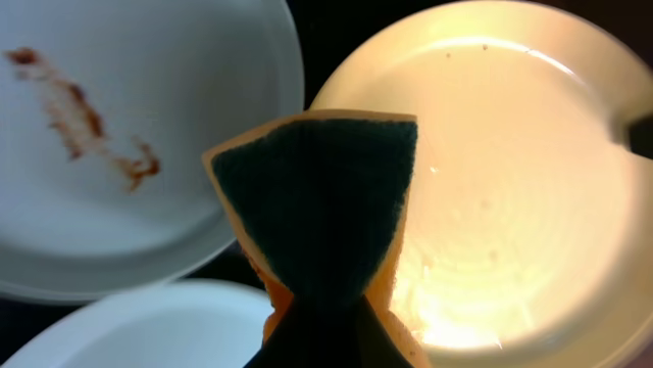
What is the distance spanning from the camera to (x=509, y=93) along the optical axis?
165 millimetres

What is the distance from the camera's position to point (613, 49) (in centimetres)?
15.5

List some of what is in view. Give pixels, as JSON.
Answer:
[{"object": "sponge", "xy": [316, 204]}]

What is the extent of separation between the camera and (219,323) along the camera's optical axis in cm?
15.4

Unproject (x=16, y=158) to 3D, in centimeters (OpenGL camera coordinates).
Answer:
(-14.2, 1.2, -14.9)

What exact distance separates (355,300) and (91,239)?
0.450 ft

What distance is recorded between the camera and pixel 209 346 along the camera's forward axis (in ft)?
0.509

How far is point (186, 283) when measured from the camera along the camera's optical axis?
0.149 metres

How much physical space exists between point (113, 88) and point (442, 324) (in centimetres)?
19.7

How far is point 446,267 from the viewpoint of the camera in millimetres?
164

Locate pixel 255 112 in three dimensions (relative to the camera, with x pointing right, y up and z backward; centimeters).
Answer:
(-3.6, 3.5, -16.3)

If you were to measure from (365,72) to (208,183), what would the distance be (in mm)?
92

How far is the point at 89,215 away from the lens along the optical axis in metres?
0.152

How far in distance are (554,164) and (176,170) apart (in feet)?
0.615

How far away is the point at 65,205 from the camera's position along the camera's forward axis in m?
0.151
